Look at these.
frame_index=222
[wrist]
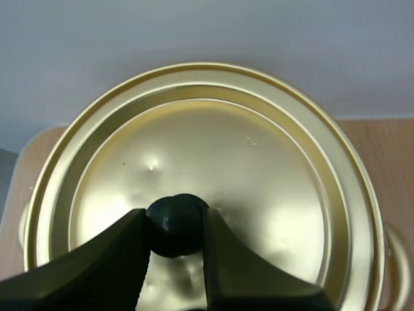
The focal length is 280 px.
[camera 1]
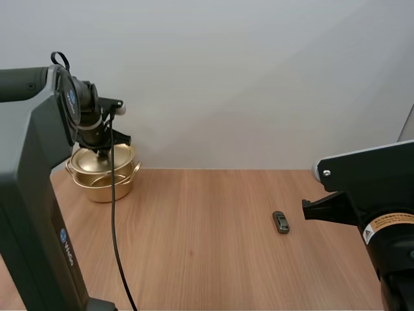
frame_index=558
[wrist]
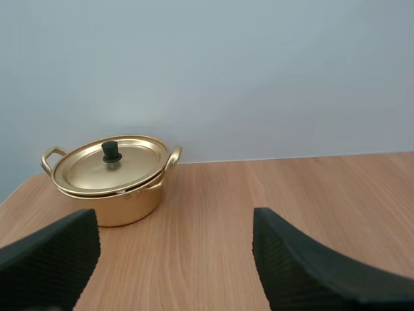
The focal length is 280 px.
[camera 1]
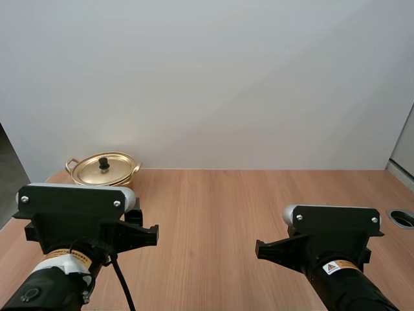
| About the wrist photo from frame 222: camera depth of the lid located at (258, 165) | 6.1 in. |
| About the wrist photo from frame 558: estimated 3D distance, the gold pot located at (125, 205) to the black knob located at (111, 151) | 3.2 in. |
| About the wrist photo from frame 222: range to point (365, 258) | 5.1 in. |
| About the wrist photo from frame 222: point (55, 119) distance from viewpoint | 10.8 in. |
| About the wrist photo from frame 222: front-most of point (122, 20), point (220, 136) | Point (122, 20). |
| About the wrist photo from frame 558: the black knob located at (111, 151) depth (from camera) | 15.5 in. |
